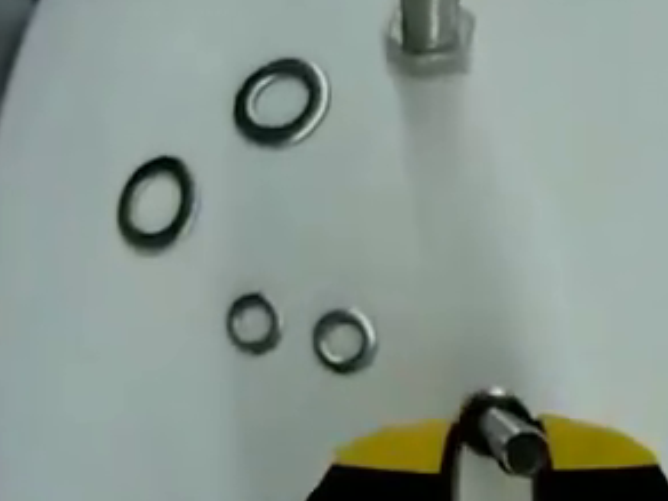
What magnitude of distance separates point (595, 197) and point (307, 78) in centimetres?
11.0

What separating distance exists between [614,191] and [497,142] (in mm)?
42

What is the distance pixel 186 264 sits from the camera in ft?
0.532

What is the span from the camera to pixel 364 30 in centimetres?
17.2

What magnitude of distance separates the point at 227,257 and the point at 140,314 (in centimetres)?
4.0

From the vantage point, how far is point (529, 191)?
0.144 meters

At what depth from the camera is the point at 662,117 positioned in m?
0.139

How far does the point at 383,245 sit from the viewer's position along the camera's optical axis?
14.9cm

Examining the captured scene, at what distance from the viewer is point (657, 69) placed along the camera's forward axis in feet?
0.472

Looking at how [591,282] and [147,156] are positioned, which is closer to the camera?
[591,282]

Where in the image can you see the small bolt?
(509, 433)

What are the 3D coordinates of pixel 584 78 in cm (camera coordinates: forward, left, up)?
(14.9, -8.8, 6.2)

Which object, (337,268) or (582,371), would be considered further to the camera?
(337,268)

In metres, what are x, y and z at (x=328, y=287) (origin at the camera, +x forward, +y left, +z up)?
(0.150, 0.002, -0.011)

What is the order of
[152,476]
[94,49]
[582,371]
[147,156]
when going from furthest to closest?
[94,49] > [147,156] > [152,476] > [582,371]

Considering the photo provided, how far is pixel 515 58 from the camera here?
0.157 m

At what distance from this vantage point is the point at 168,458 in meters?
0.148

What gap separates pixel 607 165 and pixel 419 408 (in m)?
0.100
